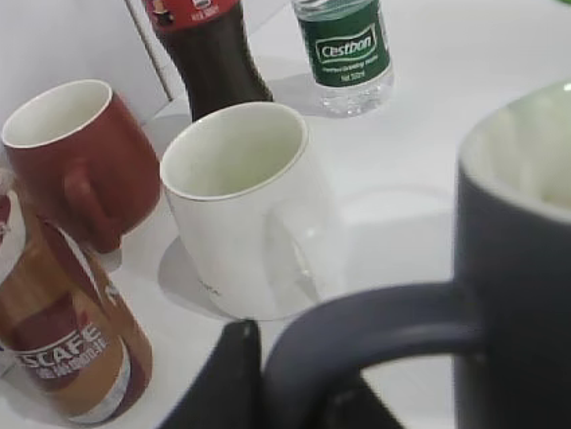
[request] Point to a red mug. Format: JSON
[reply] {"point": [81, 163]}
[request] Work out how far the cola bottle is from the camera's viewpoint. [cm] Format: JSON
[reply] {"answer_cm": 40.7}
